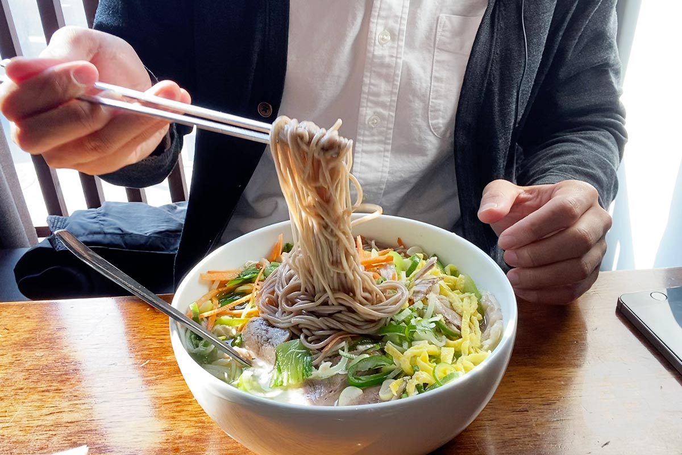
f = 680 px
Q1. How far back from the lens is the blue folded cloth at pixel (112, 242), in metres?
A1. 0.763 m.

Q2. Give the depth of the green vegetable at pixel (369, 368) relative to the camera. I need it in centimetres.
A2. 39.4 cm.

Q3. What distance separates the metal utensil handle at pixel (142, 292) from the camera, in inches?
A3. 16.0 in.

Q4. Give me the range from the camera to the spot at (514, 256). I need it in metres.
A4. 0.497 m.

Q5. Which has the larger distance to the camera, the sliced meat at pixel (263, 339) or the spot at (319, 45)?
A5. The spot at (319, 45).

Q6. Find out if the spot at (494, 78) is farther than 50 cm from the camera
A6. Yep.

